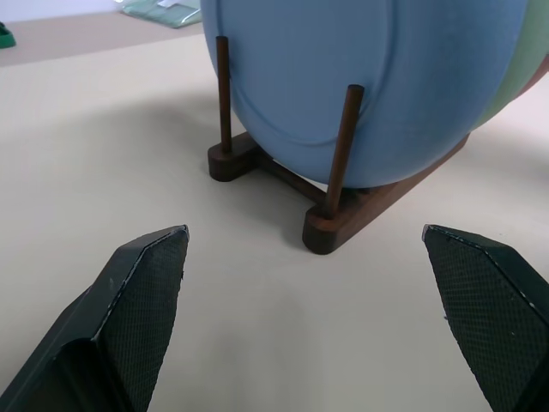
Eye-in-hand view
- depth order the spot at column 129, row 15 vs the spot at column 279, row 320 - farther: spot at column 129, row 15
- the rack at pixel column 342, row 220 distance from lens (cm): 19.8
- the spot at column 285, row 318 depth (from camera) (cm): 16.4
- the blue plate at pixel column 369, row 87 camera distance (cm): 15.0
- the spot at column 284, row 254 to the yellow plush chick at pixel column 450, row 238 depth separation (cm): No yellow plush chick in this image.
